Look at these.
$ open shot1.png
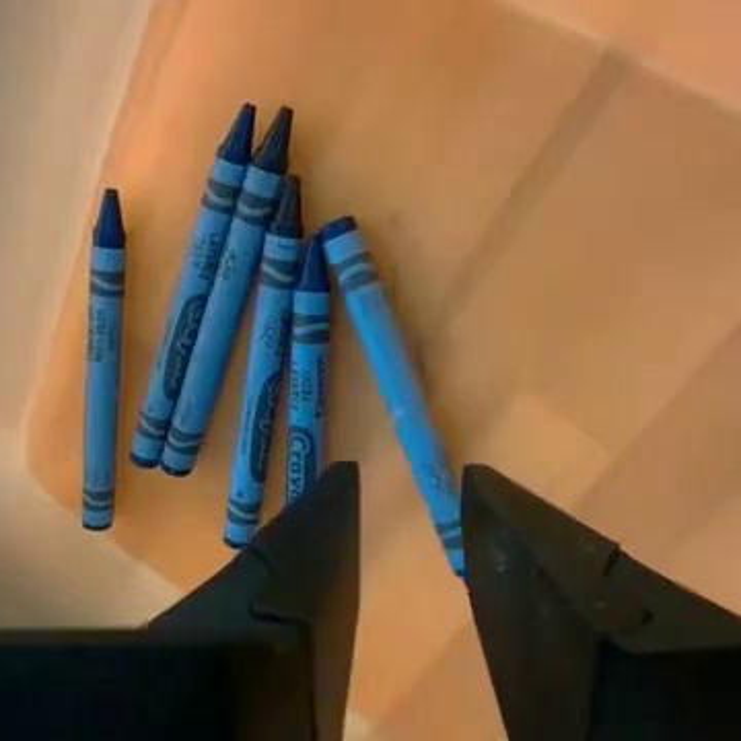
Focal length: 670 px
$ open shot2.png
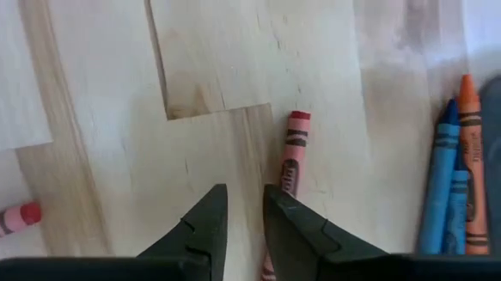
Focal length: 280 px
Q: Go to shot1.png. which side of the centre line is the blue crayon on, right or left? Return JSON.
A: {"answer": "left"}
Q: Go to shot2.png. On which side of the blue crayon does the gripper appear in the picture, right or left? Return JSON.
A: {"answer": "left"}
